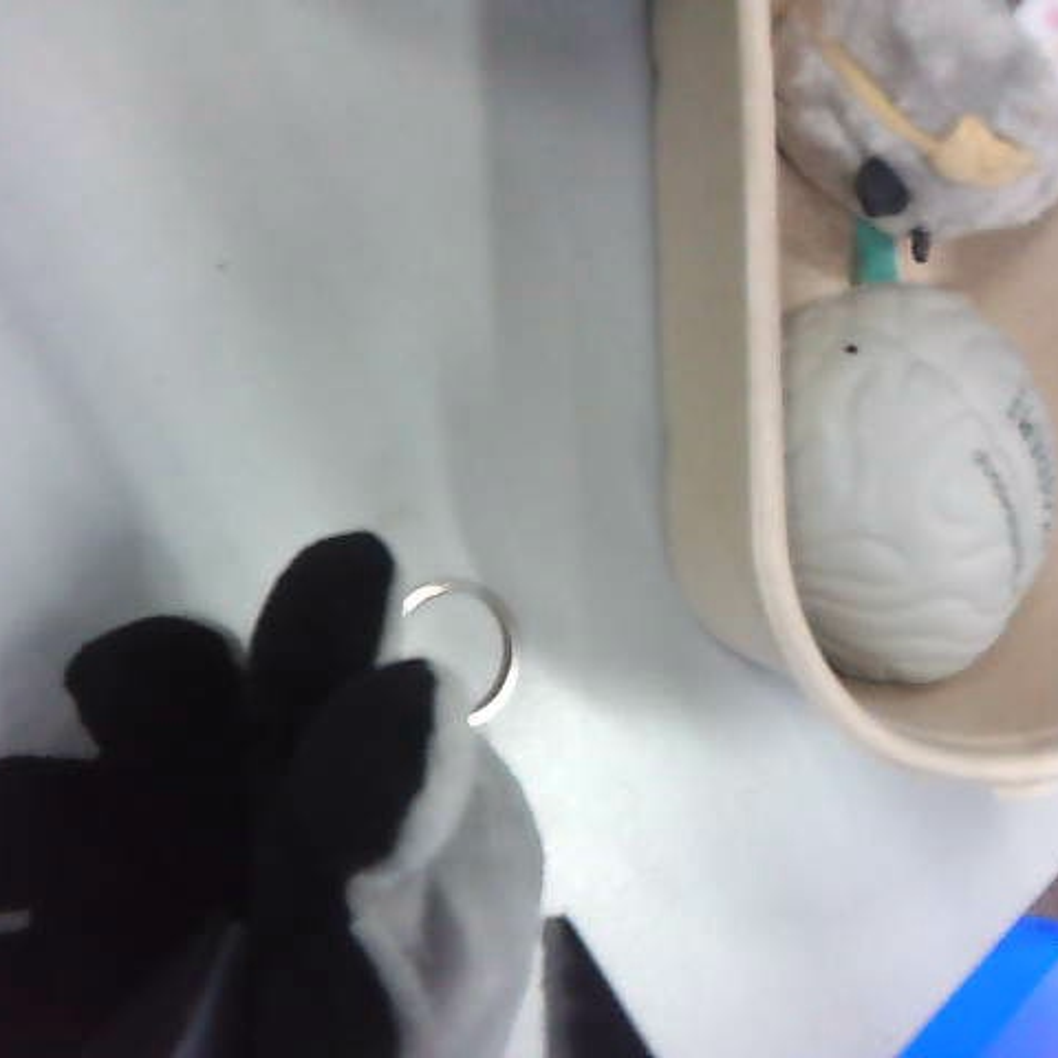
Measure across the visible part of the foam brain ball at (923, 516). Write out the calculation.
True span ≈ 6.9 cm
Edge pixels: (917, 286), (928, 679)
Span in the image = √((928 - 917)² + (679 - 286)²) = 393 px
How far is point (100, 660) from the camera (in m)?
0.133
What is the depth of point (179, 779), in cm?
13.2
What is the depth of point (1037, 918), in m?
0.232
